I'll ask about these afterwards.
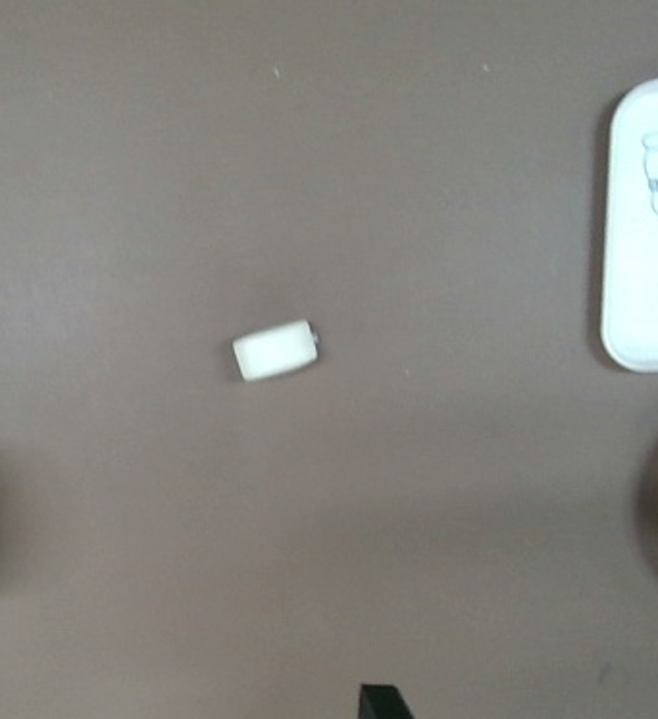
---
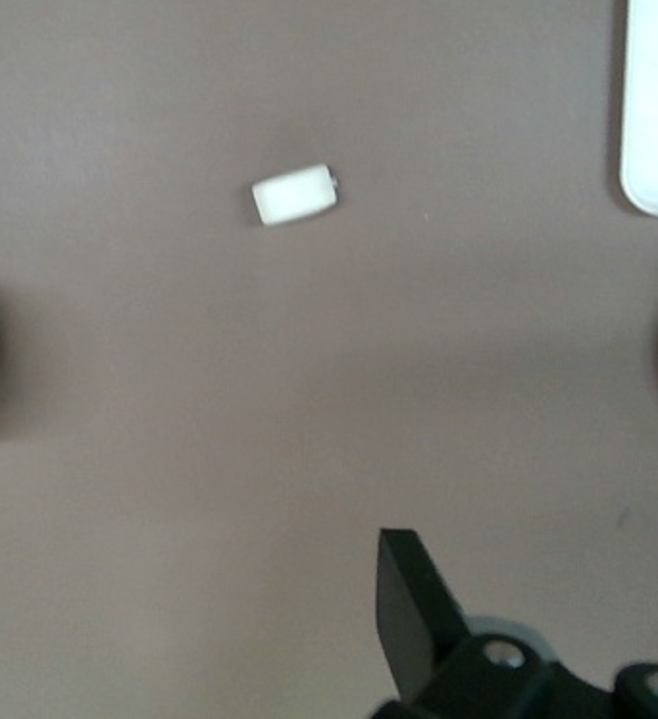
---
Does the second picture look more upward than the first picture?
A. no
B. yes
A
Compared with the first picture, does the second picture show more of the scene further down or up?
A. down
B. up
A
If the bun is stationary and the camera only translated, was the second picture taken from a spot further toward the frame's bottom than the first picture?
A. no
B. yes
B
